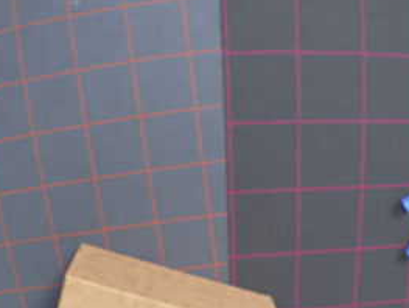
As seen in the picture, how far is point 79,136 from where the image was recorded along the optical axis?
0.595 feet

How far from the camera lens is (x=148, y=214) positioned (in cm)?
18.8

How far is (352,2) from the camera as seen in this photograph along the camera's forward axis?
17.9cm

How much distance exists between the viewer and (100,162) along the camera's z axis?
0.602 feet

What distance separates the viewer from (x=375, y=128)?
187mm

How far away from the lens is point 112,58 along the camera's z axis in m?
0.178
